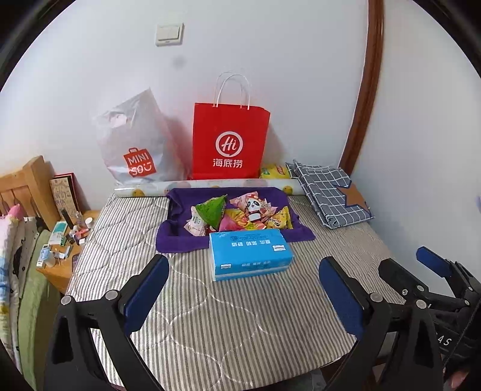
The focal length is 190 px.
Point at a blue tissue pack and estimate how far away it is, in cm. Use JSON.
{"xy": [249, 254], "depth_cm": 33.3}
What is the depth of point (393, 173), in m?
0.543
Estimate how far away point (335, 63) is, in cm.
50.8
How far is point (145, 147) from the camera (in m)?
0.456
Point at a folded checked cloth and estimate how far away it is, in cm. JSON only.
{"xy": [327, 192], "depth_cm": 62.5}
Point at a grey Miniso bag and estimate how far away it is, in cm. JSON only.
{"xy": [135, 144], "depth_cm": 43.9}
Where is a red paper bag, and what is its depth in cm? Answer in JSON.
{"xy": [229, 141], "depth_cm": 54.7}
